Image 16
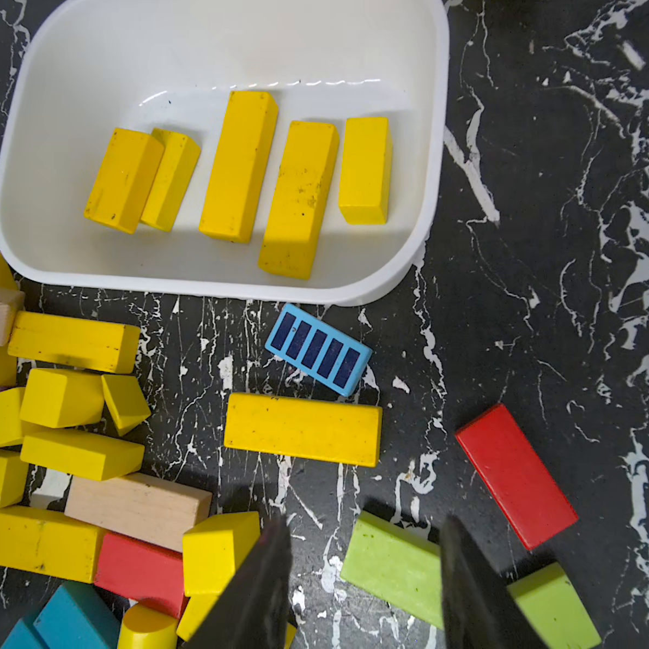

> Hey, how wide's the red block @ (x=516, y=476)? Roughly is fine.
Around 3 centimetres.
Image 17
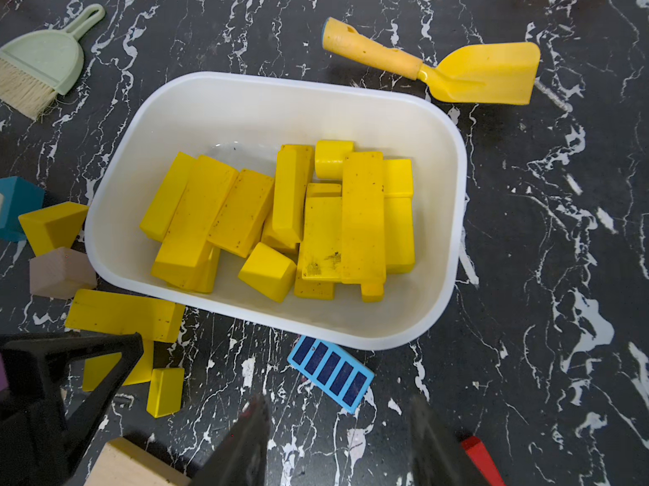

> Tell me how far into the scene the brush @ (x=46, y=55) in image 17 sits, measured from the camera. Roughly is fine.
Around 33 centimetres.
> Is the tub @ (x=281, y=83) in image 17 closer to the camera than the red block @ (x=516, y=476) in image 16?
No.
